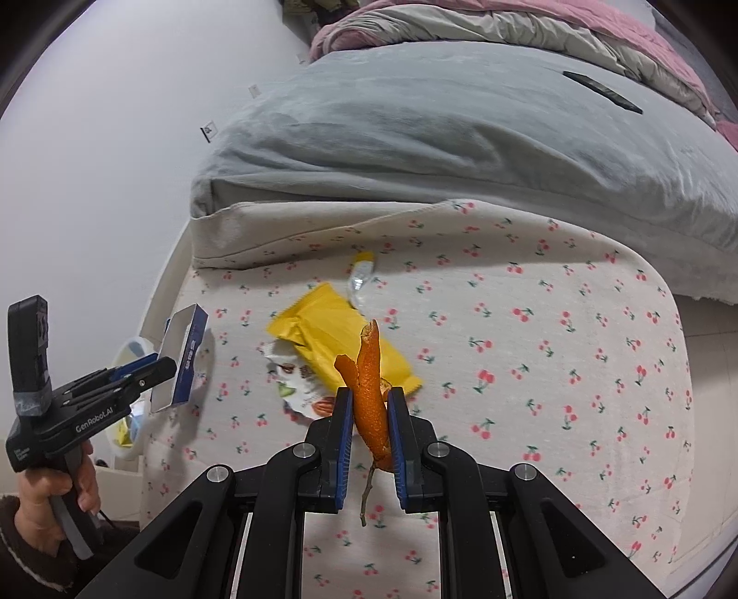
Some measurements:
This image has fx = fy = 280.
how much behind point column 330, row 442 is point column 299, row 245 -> 179 mm
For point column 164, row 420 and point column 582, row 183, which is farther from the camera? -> Point column 164, row 420
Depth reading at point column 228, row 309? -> 281 mm
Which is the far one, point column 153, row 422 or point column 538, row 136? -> Point column 153, row 422
